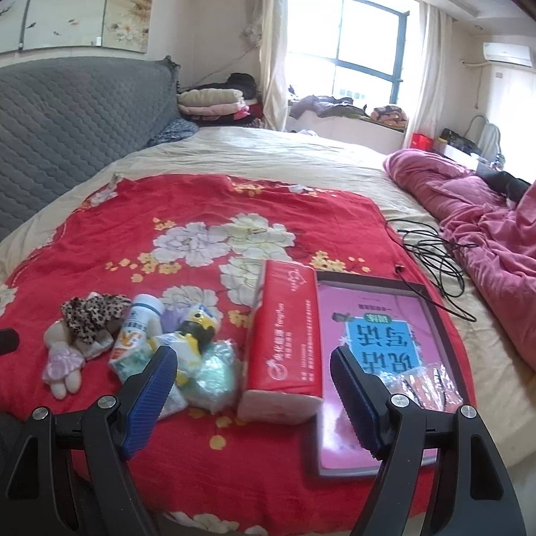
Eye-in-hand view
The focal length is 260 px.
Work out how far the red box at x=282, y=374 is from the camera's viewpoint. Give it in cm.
21.2cm
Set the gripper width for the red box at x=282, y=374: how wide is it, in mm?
72mm
